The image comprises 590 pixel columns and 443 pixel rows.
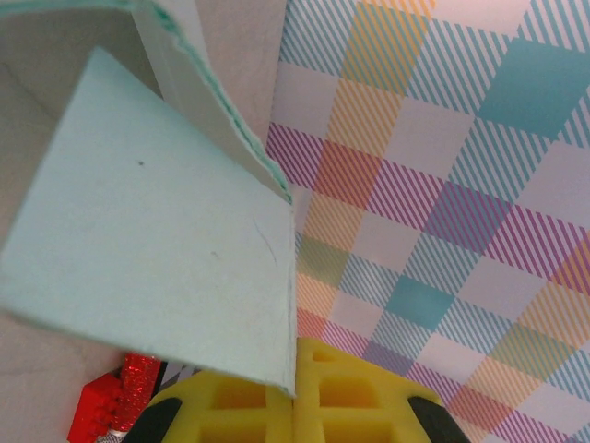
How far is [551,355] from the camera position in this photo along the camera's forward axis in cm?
54.6

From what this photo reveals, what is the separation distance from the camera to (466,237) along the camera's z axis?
0.509 m

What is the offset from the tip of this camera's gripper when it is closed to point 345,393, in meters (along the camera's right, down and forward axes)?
(0.010, -0.001, -0.021)

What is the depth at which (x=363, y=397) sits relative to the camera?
7.2 centimetres

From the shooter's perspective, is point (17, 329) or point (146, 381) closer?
point (17, 329)

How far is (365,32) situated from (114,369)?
1.581 ft

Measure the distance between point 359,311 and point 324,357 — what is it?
23.94 inches

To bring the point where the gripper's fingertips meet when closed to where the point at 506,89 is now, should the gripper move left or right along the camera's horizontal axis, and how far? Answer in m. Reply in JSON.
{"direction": "right", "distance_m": 0.244}

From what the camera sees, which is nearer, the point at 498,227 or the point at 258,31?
the point at 258,31

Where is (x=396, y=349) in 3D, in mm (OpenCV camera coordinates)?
(199, 235, 671)

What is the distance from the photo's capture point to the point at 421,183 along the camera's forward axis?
1.629ft

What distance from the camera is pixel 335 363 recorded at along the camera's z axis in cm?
7.6

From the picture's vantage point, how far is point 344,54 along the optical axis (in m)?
0.455

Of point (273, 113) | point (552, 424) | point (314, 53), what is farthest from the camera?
point (552, 424)

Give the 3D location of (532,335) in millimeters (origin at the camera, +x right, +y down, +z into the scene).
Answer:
(367, 171, 542)

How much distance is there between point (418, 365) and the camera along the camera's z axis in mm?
668

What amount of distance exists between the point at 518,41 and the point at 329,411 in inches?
17.90

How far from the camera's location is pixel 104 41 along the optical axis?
0.769ft

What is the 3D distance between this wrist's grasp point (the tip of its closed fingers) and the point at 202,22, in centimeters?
31.1

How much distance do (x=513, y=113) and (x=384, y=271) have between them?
29.4 cm

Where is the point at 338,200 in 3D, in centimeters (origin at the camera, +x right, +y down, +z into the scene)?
(7.6, -3.4, 56.3)

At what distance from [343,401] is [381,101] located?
0.450m

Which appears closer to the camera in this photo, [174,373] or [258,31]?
[258,31]

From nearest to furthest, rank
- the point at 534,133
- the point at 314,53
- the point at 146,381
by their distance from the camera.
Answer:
the point at 146,381 → the point at 534,133 → the point at 314,53

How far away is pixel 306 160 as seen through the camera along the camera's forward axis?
1.807ft

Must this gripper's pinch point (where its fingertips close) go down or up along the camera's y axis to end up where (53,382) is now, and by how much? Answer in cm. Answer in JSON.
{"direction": "down", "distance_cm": 10.4}

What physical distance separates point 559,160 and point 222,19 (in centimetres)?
40.2
